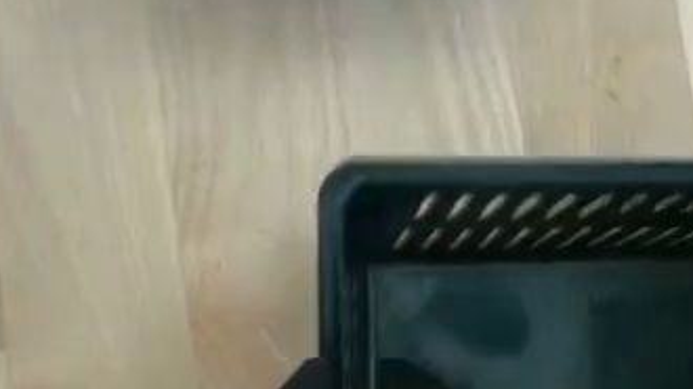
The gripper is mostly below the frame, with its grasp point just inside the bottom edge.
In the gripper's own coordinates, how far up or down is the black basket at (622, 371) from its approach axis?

down by 2.6 cm

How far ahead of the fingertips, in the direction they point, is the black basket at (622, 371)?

~5.1 cm

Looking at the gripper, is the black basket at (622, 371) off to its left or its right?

right

